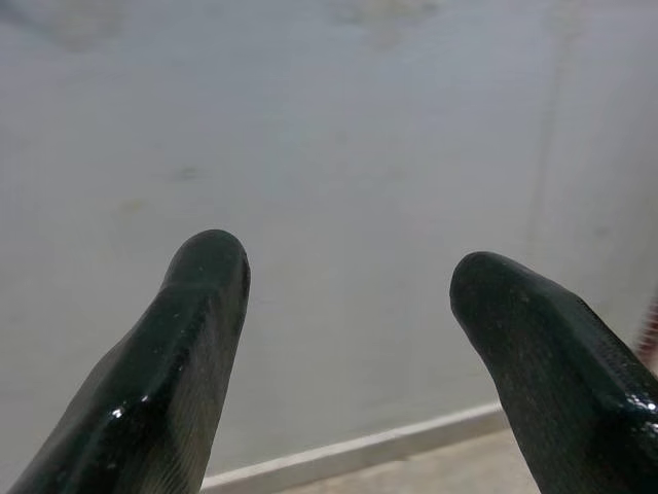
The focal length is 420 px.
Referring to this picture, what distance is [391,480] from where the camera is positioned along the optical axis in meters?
0.83

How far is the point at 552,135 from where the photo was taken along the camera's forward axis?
622 mm

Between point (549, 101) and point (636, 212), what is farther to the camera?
point (636, 212)

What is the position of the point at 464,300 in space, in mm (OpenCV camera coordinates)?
(32, 13, 100)

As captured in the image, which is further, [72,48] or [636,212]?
[636,212]

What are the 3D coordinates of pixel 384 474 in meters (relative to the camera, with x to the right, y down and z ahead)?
(0.109, 0.462, 0.839)

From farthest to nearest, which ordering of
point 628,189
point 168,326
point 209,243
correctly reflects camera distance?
1. point 628,189
2. point 209,243
3. point 168,326

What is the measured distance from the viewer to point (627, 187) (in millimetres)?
746

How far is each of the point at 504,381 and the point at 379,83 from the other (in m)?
0.47

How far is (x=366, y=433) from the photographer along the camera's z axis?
833 mm

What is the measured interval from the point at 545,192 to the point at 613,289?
31.3cm

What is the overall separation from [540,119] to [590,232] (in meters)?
0.29

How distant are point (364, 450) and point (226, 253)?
0.86 m

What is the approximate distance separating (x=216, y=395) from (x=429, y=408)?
0.85 meters

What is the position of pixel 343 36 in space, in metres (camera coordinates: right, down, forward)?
(0.015, -0.235, 0.458)

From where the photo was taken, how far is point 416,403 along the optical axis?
82.6cm

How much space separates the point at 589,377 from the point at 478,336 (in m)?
0.03

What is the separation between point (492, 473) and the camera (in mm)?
817

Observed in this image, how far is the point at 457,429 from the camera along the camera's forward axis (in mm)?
875

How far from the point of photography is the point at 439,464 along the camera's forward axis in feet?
2.77

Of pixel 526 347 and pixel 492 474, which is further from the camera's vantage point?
pixel 492 474

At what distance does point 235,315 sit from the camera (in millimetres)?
88

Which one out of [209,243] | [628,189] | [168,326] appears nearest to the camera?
[168,326]
